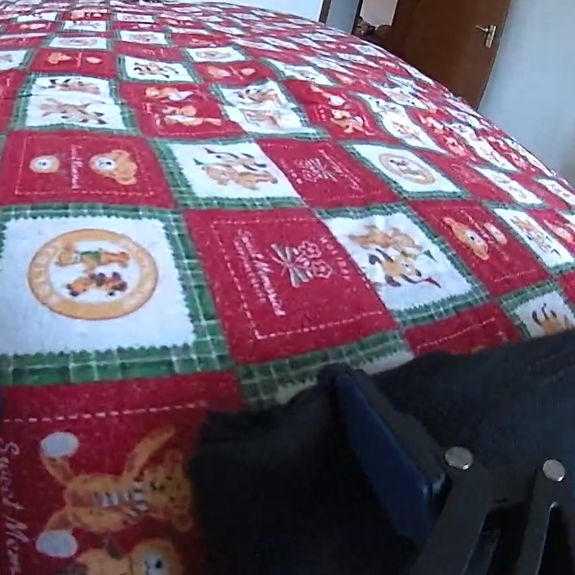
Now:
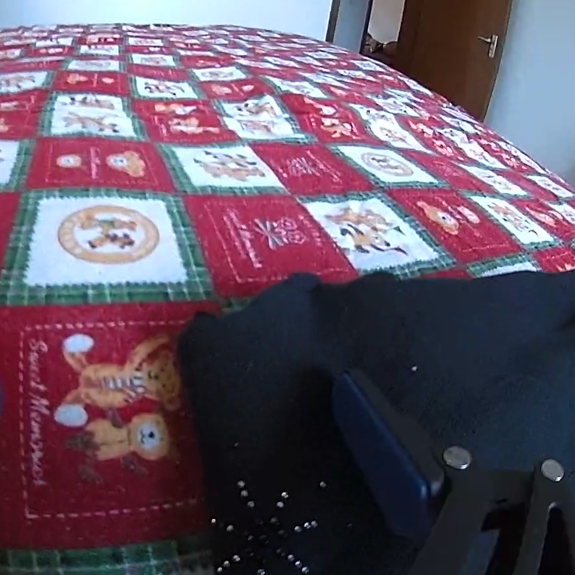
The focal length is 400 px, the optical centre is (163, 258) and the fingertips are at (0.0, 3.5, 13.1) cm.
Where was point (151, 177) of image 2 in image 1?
[145, 185]
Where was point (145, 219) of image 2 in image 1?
[139, 249]
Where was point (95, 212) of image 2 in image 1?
[76, 240]
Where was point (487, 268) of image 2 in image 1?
[520, 302]
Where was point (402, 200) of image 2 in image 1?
[428, 215]
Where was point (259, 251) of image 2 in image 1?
[280, 291]
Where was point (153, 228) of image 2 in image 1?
[149, 261]
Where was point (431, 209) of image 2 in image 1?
[458, 227]
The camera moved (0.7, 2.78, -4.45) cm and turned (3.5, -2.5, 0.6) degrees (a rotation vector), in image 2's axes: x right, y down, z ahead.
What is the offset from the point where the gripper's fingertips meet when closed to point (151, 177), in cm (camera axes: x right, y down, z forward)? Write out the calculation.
Match in image 1: (145, 185)
Lens distortion: small
Corrected for the turn = (145, 185) rotated by (-3.5, 2.5, -0.6) degrees = (162, 210)
Shift in y = 210 - 177 = 33 px
Pixels from centre = 210 - 258 = -48 px
Depth = (focal length * move down - pixels from centre * move ahead) / shift = (400 * 2.78 - (-48) * (-4.45)) / 33 = (1112 - 213.6) / 33 = 898.4 / 33 = 27.2 cm
Right of the camera = (x - centre x) * depth / focal length = (151 - 163) * 27.2 / 400 = -0.8 cm
Down from the camera = (y - centre y) * depth / focal length = (177 - 258) * 27.2 / 400 = -5.5 cm
From the fingertips = (right, down, depth) - fingertips = (-0.8, -5.5, 27.2) - (0.0, 3.5, 13.1) = (-0.8, -9.0, 14.1) cm
Between the fingers? no
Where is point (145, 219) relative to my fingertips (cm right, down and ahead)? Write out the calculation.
Match in image 1: (139, 249)
Lens distortion: small
Corrected for the turn = (139, 249) rotated by (-3.5, 2.5, -0.6) degrees = (157, 274)
Shift in y = 274 - 219 = 55 px
Pixels from centre = 274 - 258 = 16 px
Depth = (focal length * move down - pixels from centre * move ahead) / shift = (400 * 2.78 - 16 * (-4.45)) / 55 = (1112 - (-71.2)) / 55 = 1183.2 / 55 = 21.5 cm
Right of the camera = (x - centre x) * depth / focal length = (145 - 163) * 21.5 / 400 = -1.0 cm
Down from the camera = (y - centre y) * depth / focal length = (219 - 258) * 21.5 / 400 = -2.1 cm
From the fingertips = (right, down, depth) - fingertips = (-1.0, -2.1, 21.5) - (0.0, 3.5, 13.1) = (-1.0, -5.6, 8.4) cm
Between the fingers? no
